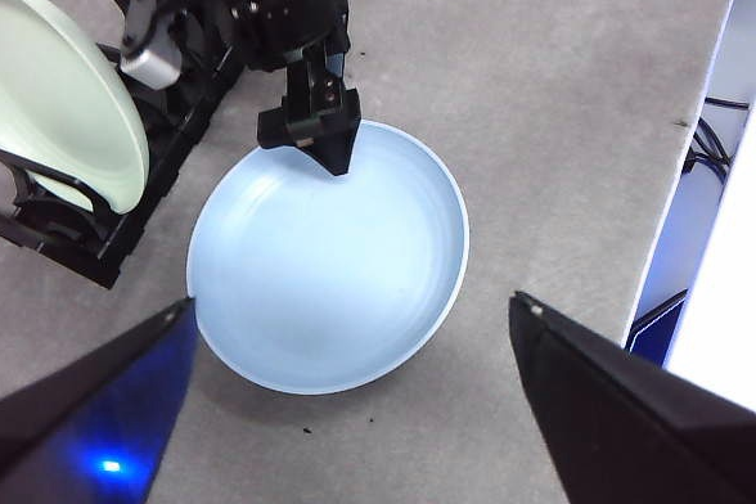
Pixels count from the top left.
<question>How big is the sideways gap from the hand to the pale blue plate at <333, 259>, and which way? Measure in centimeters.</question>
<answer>1.5 centimeters to the left, more or less.</answer>
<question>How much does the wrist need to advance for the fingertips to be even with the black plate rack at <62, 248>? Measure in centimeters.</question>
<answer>Roughly 25.6 centimeters ahead of the tips.</answer>
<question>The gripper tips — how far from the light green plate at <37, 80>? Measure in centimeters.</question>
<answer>approx 40.7 centimeters</answer>
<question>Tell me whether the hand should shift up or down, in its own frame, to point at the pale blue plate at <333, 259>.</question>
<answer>To aim directly at the pale blue plate at <333, 259>, the end effector must shift, in its own frame, down.</answer>
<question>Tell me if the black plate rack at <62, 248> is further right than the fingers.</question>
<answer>No</answer>
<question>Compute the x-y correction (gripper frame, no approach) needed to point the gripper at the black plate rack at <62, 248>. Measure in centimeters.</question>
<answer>It's 20.4 centimeters to the left and 10.6 centimeters down in the gripper's frame.</answer>
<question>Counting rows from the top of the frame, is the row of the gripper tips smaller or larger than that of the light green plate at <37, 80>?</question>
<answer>The row number is larger for the gripper tips.</answer>
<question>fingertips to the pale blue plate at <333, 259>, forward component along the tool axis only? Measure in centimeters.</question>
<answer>Around 25.6 centimeters to go.</answer>
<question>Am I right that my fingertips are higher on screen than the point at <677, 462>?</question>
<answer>Yes.</answer>
